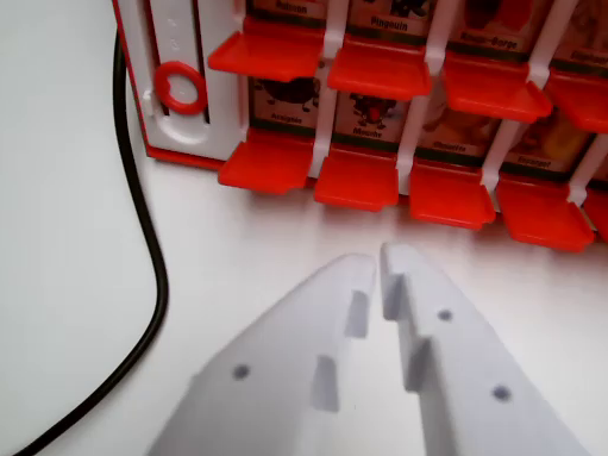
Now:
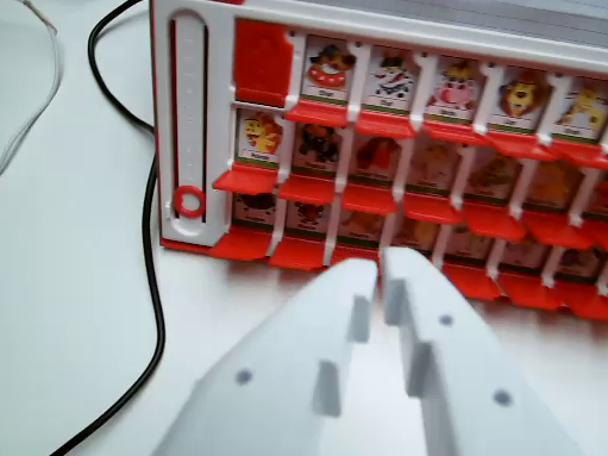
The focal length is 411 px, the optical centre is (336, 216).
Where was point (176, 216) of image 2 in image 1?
[164, 111]
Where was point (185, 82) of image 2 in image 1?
out of view
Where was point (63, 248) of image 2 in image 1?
[17, 158]
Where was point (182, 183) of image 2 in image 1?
[165, 58]
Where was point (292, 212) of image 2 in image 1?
[344, 109]
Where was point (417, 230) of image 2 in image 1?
[549, 141]
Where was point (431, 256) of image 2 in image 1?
[564, 186]
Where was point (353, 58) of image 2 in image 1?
out of view
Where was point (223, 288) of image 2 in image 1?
[244, 220]
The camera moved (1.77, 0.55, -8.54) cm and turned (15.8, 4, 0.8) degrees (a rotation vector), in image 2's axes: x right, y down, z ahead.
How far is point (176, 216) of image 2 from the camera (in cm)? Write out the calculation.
Same point in image 1: (164, 111)
Lens distortion: small
With the camera's turn undone = (164, 111) rotated by (-15.8, -4, -0.8) degrees = (134, 228)
Disparity in x = 134 - 176 = -42 px
Pixels from centre = 134 - 336 = -202 px
Depth = (focal length × move right - pixels from centre × move ahead) / disparity = (411 × 1.77 - (-202) × (-8.54)) / (-42) = (727.47 - 1725.08) / (-42) = -997.61 / (-42) = 23.8 cm
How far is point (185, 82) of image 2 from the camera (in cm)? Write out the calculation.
Same point in image 1: out of view, so can't triangulate
Depth by eye ≈ 20.5 cm
